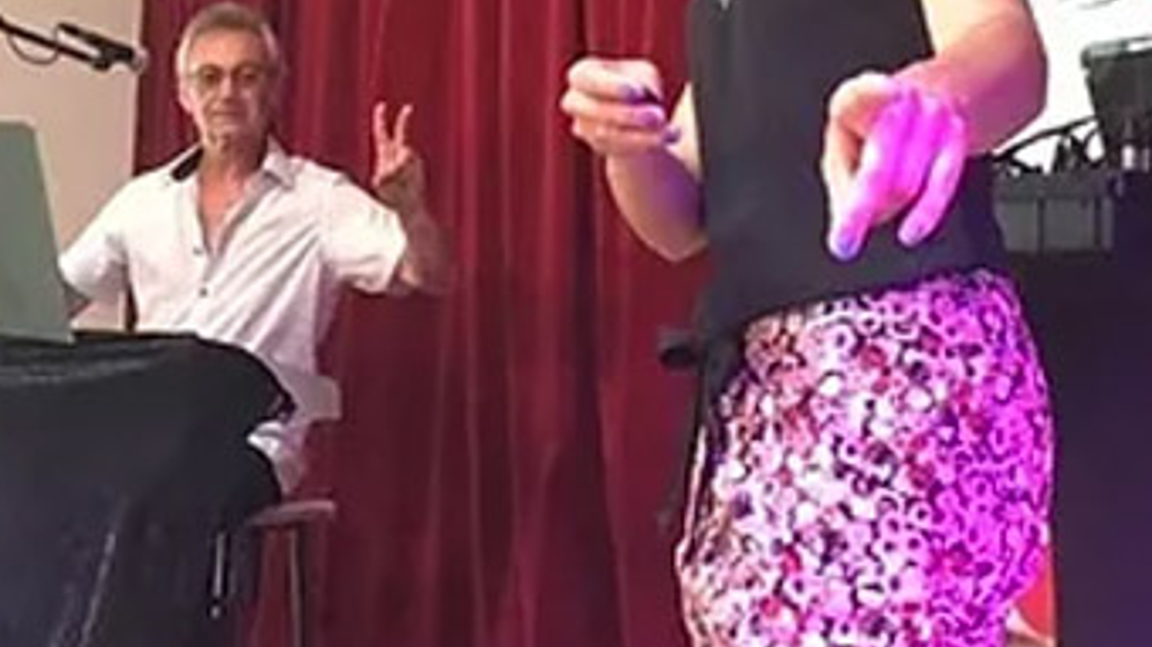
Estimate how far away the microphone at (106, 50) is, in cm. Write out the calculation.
Edge pixels: (54, 28), (146, 63)
Actual size parallel to the image plane ≈ 13.6 cm
Size in the image = √((146 − 54)² + (63 − 28)²) = 98 px
Focal length ≈ 2260 px
Depth = focal length × actual size / size in the image = 2260 × 13.6 / 98 = 313.6 cm
